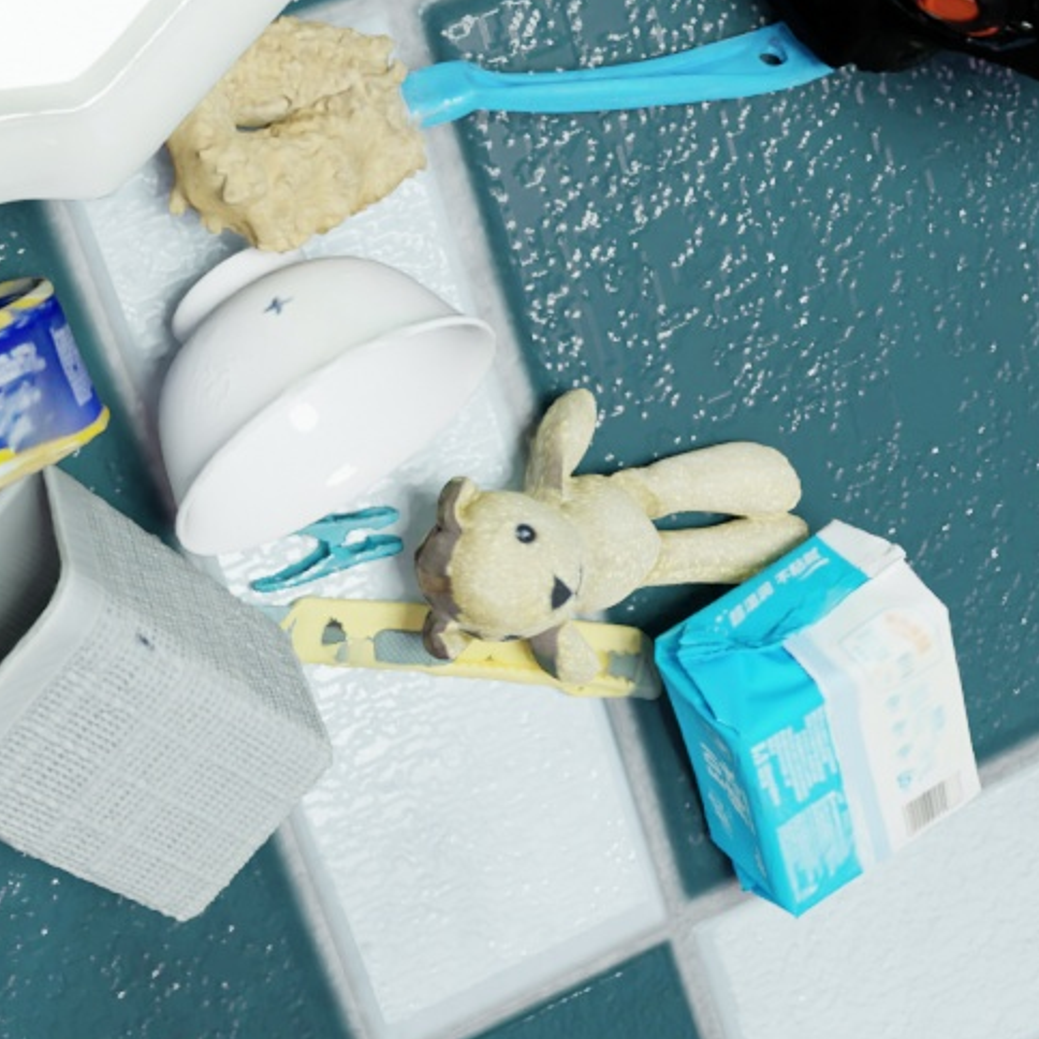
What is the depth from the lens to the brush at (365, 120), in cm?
64.3
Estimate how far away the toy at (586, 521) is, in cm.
67.8
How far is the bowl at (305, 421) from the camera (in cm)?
62.6
